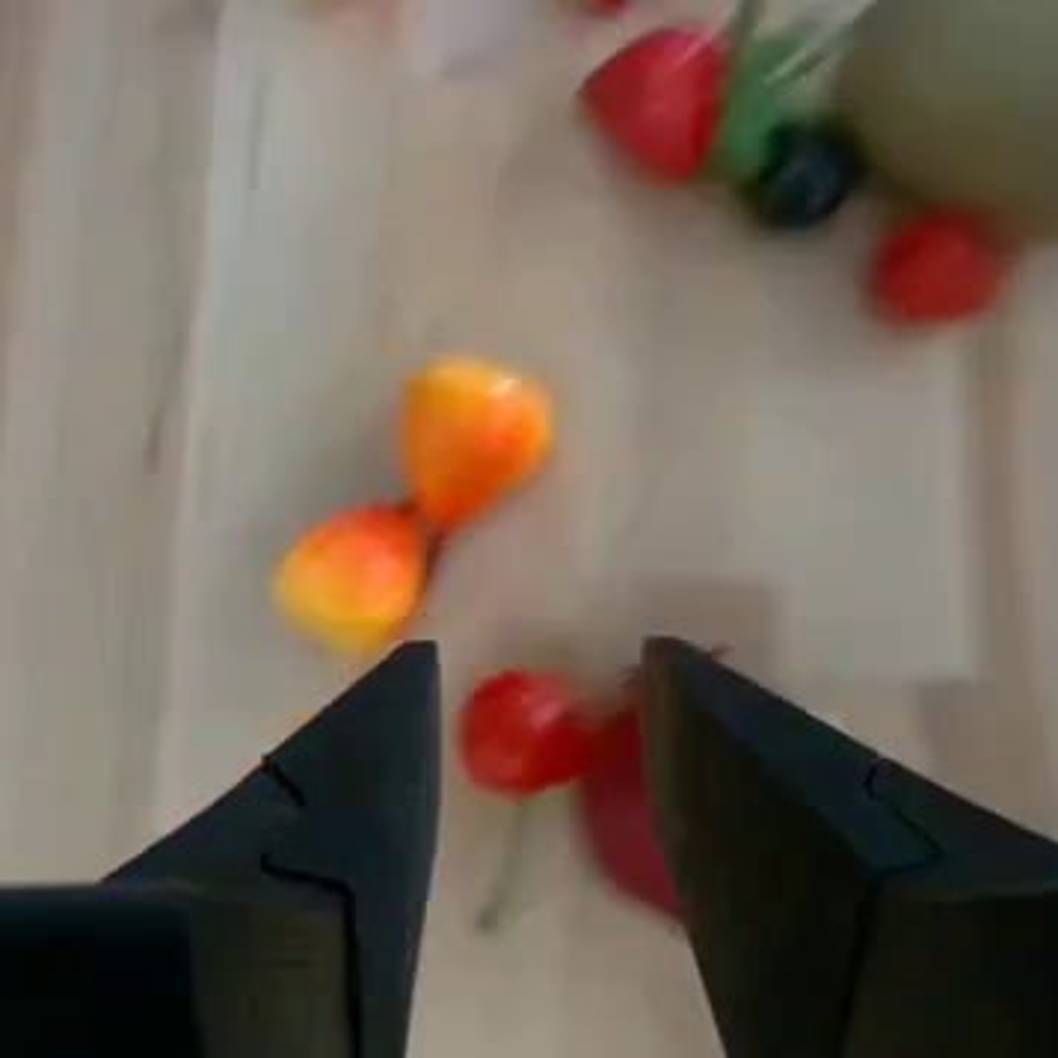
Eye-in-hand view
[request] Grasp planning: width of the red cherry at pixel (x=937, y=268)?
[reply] The width across the red cherry at pixel (x=937, y=268) works out to 1.1 inches.
